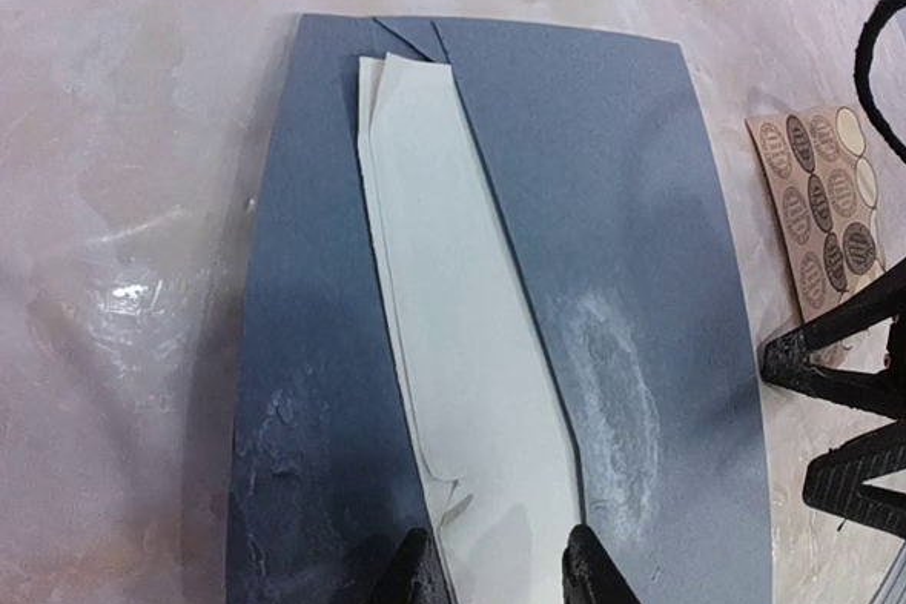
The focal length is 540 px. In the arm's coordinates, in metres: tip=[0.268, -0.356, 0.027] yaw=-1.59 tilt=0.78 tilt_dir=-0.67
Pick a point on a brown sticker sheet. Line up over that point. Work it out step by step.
Brown sticker sheet: pixel (814, 154)
Spot straight below the gripper: (453, 522)
Offset right in the picture ≈ 0.183 m
Offset up in the picture ≈ 0.122 m
Picture right, in the arm's axes = (cos(yaw), sin(yaw)) = (cos(-1.59), sin(-1.59)) = (-0.019, -1.000)
Picture up, in the arm's axes = (-sin(yaw), cos(yaw)) = (1.000, -0.019)
Move = offset right × picture right + offset up × picture up = 0.183 × (-0.019, -1.000) + 0.122 × (1.000, -0.019) = (0.119, -0.185) m
New position = tip + move = (0.268, -0.356) + (0.119, -0.185) = (0.387, -0.541) m
Length of the move = √(0.119² + (-0.185)²) = 0.220 m
Lined up to begin with (within 0.02 m)? 0.220 ≥ 0.02, so no
